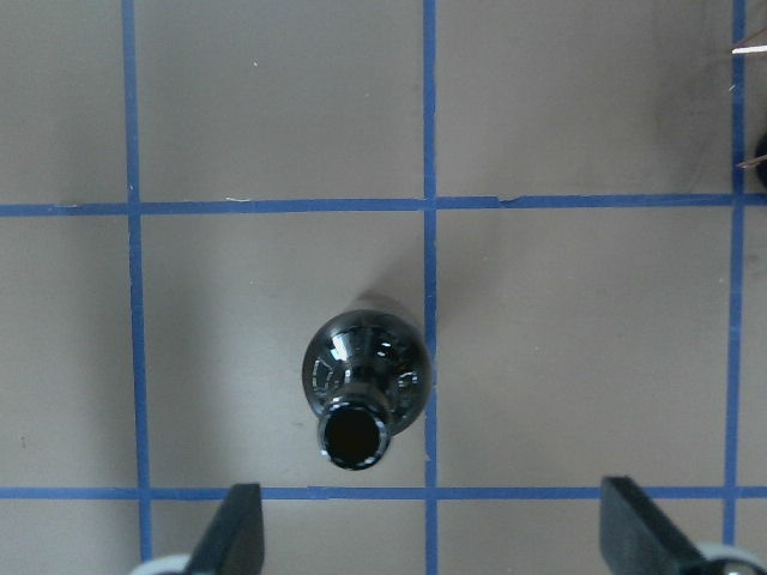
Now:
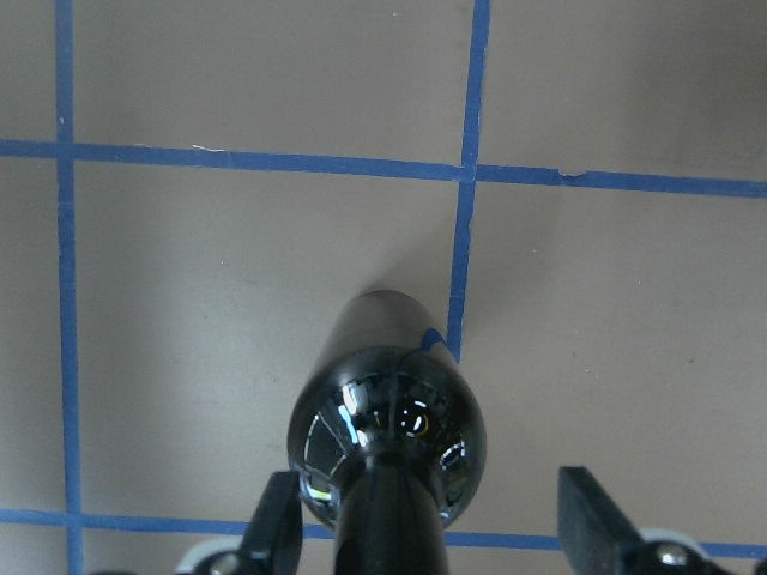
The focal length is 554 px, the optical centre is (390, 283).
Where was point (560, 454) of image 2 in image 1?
[524, 418]
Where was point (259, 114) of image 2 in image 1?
[273, 172]
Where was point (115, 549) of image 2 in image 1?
[177, 516]
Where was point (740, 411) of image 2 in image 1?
[663, 374]
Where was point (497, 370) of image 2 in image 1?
[466, 353]
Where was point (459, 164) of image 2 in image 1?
[423, 198]
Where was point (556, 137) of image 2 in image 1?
[493, 172]
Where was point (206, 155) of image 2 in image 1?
[236, 204]
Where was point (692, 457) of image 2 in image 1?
[629, 414]
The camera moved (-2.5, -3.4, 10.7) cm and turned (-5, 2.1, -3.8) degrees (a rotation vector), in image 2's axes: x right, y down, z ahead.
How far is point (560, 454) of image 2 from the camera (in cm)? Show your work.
Same point in image 1: (524, 418)
Lens distortion: small
Without the rotation = (524, 418) rotated by (5, -2.1, 3.8) degrees = (493, 375)
Parallax in y = 375 - 454 = -79 px
Pixels from centre = 375 - 283 = 92 px
Depth = (focal length * move down - pixels from centre * move ahead) / parallax = (554 * (-3.4) - 92 * 10.7) / (-79) = (-1883.6 - 984.4) / (-79) = -2868 / (-79) = 36.3 cm
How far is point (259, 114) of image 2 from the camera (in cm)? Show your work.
Same point in image 1: (273, 172)
Lens distortion: small
Without the rotation = (273, 172) rotated by (5, -2.1, 3.8) degrees = (258, 111)
Parallax in y = 111 - 114 = -3 px, too small to triangulate
Depth by eye ≈ 32.6 cm
